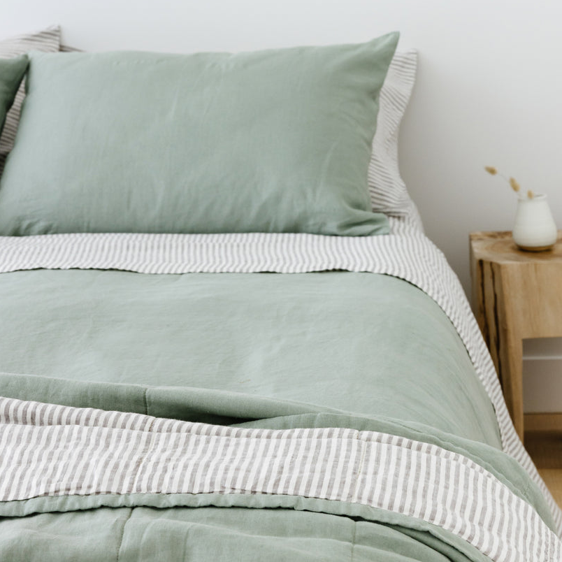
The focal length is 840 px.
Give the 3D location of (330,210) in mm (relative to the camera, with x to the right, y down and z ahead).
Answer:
(100, -142, 1693)

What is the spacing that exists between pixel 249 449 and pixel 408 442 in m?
0.16

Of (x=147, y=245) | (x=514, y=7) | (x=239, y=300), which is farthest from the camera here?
(x=514, y=7)

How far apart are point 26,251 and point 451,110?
1.15m

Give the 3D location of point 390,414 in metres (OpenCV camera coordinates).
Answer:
(0.13, 0.15, 0.97)

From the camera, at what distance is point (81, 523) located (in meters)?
0.73

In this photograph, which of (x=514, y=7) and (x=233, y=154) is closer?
(x=233, y=154)

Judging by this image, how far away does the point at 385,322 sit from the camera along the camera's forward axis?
1.24 metres

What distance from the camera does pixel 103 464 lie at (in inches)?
30.6

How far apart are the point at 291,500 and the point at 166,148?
114 centimetres

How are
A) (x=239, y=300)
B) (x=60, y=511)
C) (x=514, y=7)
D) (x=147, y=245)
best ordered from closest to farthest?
(x=60, y=511)
(x=239, y=300)
(x=147, y=245)
(x=514, y=7)

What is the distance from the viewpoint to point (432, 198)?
224 cm

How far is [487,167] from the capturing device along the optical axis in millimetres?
1981

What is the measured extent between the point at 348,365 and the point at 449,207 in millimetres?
1243

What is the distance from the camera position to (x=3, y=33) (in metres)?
2.29

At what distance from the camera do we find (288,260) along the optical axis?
5.06 feet

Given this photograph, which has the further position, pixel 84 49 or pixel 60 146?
pixel 84 49

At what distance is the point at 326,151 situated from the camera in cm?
172

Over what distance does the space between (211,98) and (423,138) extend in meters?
0.68

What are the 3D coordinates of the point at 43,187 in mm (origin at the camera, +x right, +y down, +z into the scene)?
(-497, -196, 1773)

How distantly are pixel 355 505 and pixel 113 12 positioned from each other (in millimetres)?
1836

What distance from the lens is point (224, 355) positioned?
1.15m

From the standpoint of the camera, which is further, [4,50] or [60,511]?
[4,50]
